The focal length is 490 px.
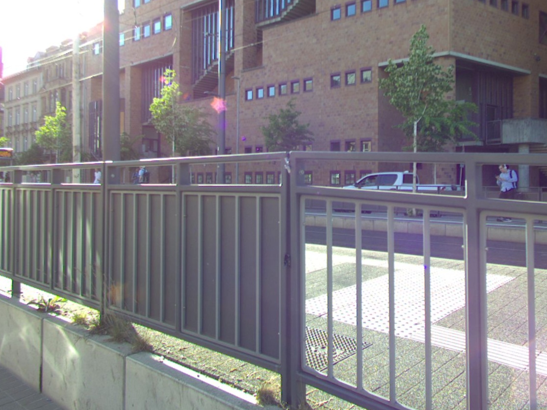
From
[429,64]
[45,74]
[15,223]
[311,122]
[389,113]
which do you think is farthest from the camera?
[45,74]

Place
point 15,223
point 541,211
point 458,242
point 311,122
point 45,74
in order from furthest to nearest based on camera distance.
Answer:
point 45,74 > point 311,122 > point 541,211 > point 458,242 > point 15,223

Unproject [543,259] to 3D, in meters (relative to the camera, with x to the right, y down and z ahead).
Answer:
(4.69, 0.91, 8.40)

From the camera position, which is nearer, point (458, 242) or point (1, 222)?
point (1, 222)

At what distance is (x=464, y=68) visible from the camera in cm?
2978

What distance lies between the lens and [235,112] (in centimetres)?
3891

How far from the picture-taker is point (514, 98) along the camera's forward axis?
32285 millimetres

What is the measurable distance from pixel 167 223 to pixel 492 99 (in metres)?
24.4

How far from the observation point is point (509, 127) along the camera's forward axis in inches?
1151

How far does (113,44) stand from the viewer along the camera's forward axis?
3.03 meters

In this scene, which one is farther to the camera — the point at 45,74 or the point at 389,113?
the point at 45,74

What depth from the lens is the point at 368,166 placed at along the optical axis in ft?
100

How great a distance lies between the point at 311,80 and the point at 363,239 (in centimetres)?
2384

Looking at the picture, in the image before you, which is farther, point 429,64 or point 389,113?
point 389,113

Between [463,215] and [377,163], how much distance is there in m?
16.1

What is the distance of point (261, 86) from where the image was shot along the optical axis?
121ft

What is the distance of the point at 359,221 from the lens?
43.8 feet

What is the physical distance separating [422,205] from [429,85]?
3.60 m

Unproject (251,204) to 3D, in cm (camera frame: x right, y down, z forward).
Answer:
(-86, -2, 2023)

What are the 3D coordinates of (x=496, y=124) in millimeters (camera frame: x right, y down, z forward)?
(14706, -5151, 31452)

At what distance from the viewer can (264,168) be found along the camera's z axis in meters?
36.8

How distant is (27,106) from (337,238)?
67.9 meters

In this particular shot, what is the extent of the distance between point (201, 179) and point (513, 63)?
33.1 m
